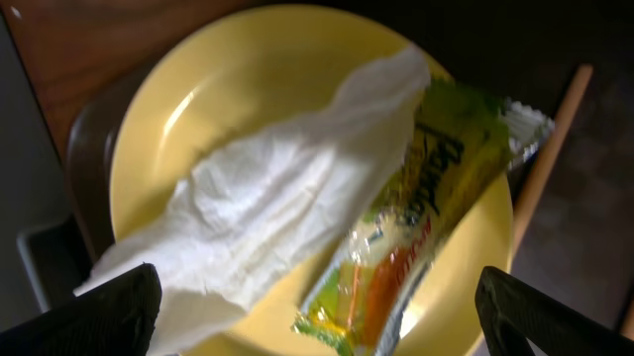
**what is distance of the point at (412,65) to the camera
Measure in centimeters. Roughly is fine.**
About 11cm

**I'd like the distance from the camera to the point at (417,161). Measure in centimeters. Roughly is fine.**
About 12cm

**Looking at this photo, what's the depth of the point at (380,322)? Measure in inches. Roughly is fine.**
About 5in

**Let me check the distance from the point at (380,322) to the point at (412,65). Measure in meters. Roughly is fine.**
About 0.10m

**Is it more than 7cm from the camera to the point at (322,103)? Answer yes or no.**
Yes

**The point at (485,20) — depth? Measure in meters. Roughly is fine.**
About 0.13m

